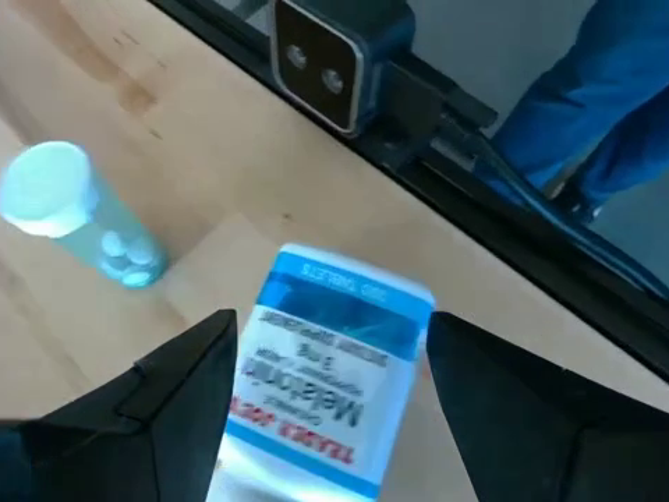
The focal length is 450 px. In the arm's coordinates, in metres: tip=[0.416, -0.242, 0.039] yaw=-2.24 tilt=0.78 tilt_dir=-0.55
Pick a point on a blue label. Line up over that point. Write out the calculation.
Blue label: pixel (326, 366)
Going straight down, the gripper lands at: (343, 343)
Offset right in the image ≈ -0.004 m
Offset up in the image ≈ -0.006 m
Image right, in the arm's axes = (cos(yaw), sin(yaw)) = (cos(-2.24), sin(-2.24)) = (-0.620, -0.784)
Image up, in the arm's axes = (-sin(yaw), cos(yaw)) = (0.784, -0.620)
Move = offset right × image right + offset up × image up = -0.004 × (-0.620, -0.784) + (-0.006) × (0.784, -0.620) = (-0.002, 0.007) m
Target = tip + move = (0.416, -0.242) + (-0.002, 0.007) = (0.414, -0.235) m
Distance to move = √((-0.002)² + 0.007²) = 0.007 m
Lined up before moving (within 0.02 m)? 0.007 < 0.02, so yes
